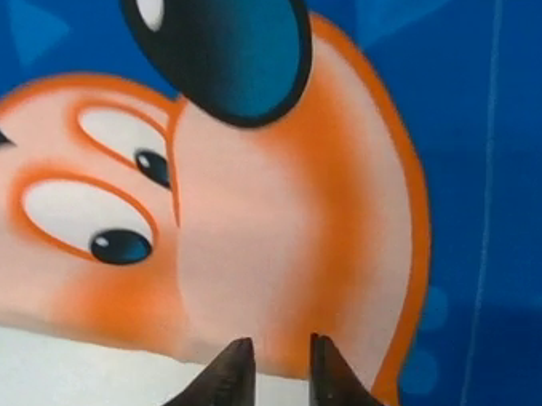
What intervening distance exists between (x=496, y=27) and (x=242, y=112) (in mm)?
94

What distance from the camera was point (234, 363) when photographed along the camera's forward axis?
0.397 ft

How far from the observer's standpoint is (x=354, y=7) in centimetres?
21.5

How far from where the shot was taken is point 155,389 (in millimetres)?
281

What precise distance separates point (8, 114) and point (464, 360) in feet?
0.74

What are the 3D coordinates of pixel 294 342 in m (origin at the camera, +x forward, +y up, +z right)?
(0.240, -0.054, 0.009)

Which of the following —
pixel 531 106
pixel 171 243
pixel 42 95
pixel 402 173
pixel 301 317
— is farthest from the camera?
pixel 42 95

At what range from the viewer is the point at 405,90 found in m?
0.21

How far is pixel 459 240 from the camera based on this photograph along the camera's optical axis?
0.674 ft

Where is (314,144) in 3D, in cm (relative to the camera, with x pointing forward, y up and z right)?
(22.7, 2.0, 1.6)

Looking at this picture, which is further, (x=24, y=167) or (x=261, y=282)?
(x=24, y=167)

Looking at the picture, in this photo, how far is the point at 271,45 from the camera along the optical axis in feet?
0.76

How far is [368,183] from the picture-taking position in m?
0.22

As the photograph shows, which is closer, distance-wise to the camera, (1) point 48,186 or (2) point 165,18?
(2) point 165,18

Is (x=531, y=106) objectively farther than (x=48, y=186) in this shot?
No

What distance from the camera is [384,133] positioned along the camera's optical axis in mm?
214

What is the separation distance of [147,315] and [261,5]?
135mm

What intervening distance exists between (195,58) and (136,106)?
3.5 cm

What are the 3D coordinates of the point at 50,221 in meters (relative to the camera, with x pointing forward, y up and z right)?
(0.292, -0.009, -0.100)

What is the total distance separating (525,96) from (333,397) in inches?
5.10

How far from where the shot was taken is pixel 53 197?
29.1 cm

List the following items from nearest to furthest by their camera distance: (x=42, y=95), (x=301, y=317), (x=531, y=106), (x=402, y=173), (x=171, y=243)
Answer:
(x=531, y=106), (x=402, y=173), (x=301, y=317), (x=171, y=243), (x=42, y=95)

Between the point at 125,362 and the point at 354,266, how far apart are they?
0.414 feet
